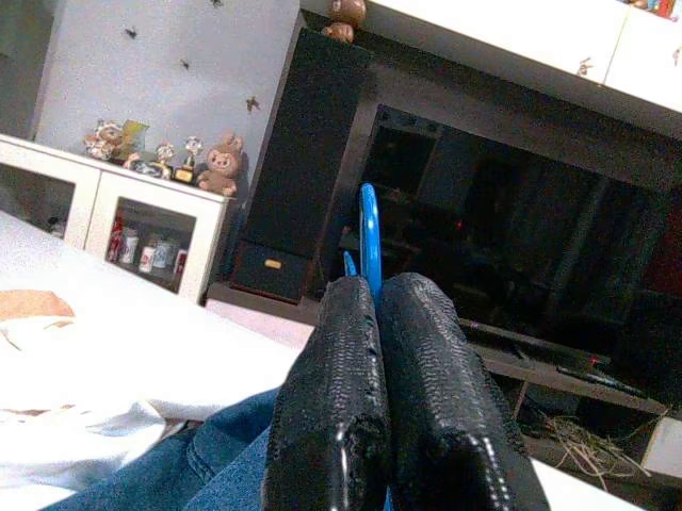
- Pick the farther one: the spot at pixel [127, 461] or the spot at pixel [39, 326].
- The spot at pixel [39, 326] lies farther out.
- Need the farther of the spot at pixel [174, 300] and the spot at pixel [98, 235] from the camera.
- The spot at pixel [98, 235].
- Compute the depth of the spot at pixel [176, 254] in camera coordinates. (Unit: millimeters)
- 1297 mm from the camera.
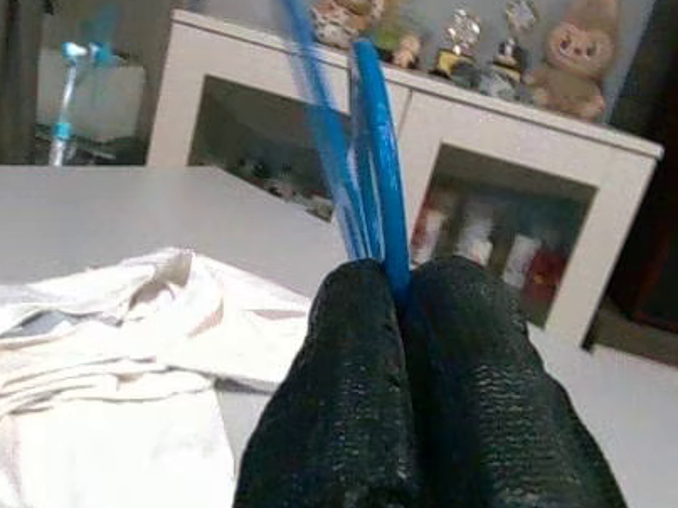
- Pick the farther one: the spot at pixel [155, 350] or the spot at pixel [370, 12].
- The spot at pixel [370, 12] lies farther out.
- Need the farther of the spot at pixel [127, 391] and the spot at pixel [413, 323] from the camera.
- The spot at pixel [127, 391].
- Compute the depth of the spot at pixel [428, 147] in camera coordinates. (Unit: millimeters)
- 982 mm from the camera.
